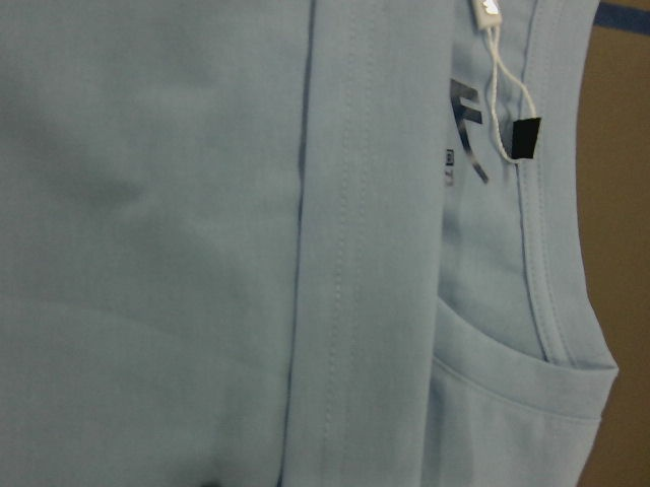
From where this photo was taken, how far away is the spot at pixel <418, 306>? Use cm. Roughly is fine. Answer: about 15 cm
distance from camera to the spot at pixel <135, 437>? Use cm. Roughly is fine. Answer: about 13 cm
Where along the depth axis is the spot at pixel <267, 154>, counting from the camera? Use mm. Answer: about 146 mm
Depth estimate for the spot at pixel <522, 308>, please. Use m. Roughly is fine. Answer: about 0.16 m
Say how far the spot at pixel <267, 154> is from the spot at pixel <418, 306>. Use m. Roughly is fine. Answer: about 0.07 m
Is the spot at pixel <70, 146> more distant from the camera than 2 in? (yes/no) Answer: yes
